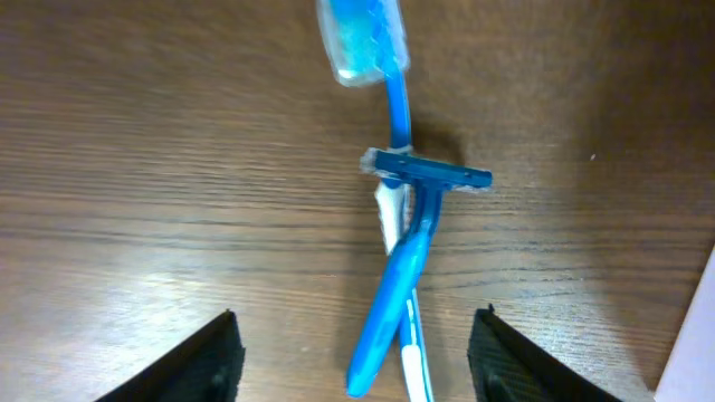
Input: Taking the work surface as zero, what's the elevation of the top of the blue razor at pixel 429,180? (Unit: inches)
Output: 0.9 inches
